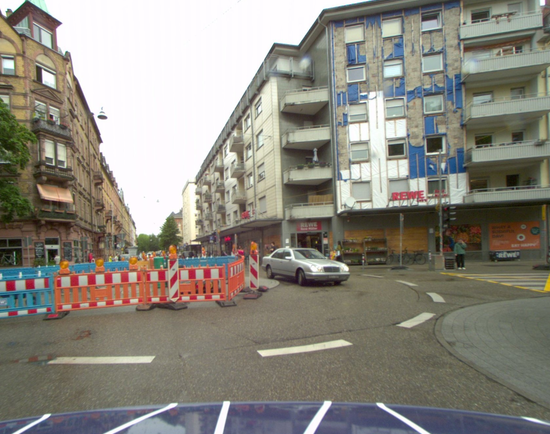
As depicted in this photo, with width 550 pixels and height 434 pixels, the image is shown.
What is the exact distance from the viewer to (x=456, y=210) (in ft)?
66.3

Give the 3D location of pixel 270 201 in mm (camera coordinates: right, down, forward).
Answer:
(-558, -1195, 24331)

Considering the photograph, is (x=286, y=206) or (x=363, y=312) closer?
(x=363, y=312)

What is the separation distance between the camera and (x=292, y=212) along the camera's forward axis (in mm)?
22373

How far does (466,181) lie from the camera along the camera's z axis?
73.0ft

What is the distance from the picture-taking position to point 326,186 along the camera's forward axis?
23.5m

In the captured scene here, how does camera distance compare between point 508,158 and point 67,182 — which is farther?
point 67,182

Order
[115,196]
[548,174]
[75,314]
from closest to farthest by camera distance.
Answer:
[75,314] → [548,174] → [115,196]

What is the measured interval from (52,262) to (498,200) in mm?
31255

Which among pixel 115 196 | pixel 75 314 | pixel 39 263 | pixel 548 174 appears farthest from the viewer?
pixel 115 196

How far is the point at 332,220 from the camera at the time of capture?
22681 millimetres

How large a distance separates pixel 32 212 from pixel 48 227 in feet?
14.9

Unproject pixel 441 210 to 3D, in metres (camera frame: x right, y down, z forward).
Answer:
(8.15, -0.22, 16.78)

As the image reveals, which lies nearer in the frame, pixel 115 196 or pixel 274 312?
pixel 274 312

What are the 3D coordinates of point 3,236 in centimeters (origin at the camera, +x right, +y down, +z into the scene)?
(-2042, 132, 1956)

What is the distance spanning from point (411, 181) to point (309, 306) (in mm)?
16772

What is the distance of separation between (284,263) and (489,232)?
52.7ft

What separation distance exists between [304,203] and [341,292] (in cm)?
1393

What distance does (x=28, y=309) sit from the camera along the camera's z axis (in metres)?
7.47

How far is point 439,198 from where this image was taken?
66.4 ft

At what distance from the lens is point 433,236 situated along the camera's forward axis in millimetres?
21794

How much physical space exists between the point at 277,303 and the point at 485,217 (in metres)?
18.8

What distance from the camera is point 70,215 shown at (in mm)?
22585
